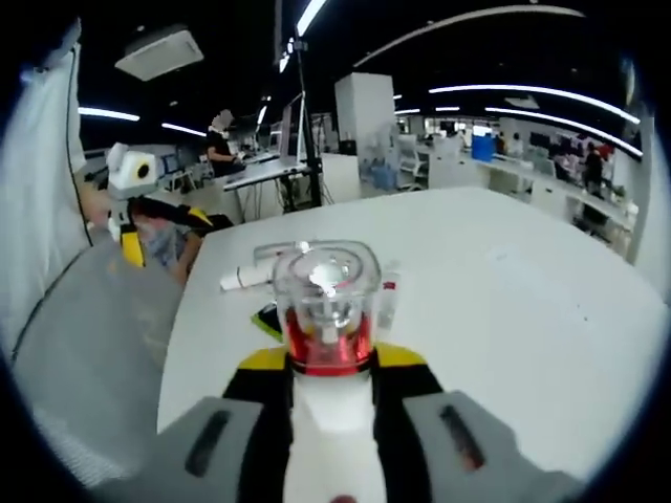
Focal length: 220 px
Q1. Tell me whether pixel [477, 166] is closer to the camera than pixel [321, 350].
(a) Yes (b) No
A1. (b)

Q2. Tell me whether pixel [376, 144] is closer to the camera than pixel [358, 326].
(a) No (b) Yes
A2. (a)

Q3. Tell me whether pixel [435, 154] is closer to the camera than pixel [450, 104].
(a) Yes (b) No
A3. (a)

Q4. Taking 9.6 metres as the threshold, is pixel [440, 128] beyond it from the camera?
(a) No (b) Yes
A4. (a)

Q5. Using depth, how far is pixel [435, 154] from pixel [440, 128]?
(a) 2.58 metres (b) 1.61 metres (c) 1.01 metres
A5. (a)

Q6. Distance between pixel [358, 326] and pixel [477, 166] please
(a) 4.87 metres (b) 2.72 metres
A6. (b)

